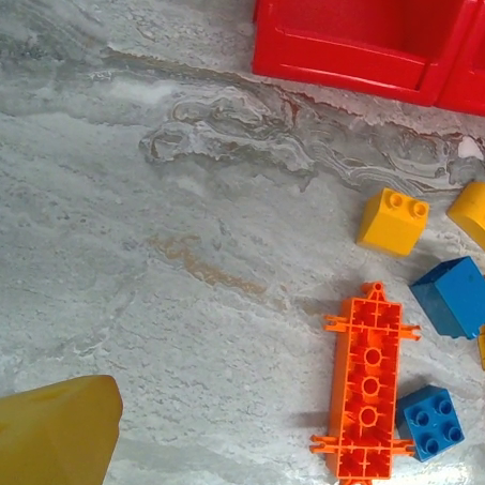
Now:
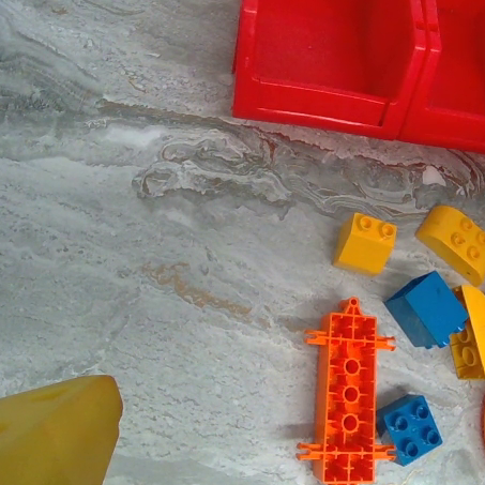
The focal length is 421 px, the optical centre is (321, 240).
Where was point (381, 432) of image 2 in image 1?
[399, 423]
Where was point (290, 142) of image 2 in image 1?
[315, 105]
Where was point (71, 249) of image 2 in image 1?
[72, 217]
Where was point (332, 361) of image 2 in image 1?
[351, 349]
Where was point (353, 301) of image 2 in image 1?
[378, 286]
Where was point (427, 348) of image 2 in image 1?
[453, 338]
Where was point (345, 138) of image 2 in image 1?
[375, 102]
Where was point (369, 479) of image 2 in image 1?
[386, 475]
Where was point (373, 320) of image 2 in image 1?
[397, 307]
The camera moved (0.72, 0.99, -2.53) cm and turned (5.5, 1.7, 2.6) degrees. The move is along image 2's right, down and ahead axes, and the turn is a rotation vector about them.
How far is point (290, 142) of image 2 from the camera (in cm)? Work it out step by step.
Same point in image 1: (315, 105)
Lens distortion: small
Corrected for the turn = (315, 105) rotated by (-5.5, -1.7, -2.6) degrees = (298, 149)
Shift in x = 298 - 290 = 8 px, too small to triangulate
Depth by eye ≈ 31.5 cm
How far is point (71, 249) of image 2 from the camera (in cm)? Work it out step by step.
Same point in image 1: (72, 217)
Lens distortion: small
Corrected for the turn = (72, 217) rotated by (-5.5, -1.7, -2.6) degrees = (55, 269)
Shift in y = 269 - 249 = 20 px
Pixels from centre = 269 - 240 = 29 px
Depth = (focal length · move down - pixels from centre · move ahead) / shift = (421 · 0.99 - 29 · (-2.53)) / 20 = (416.79 - (-73.37)) / 20 = 490.16 / 20 = 24.5 cm
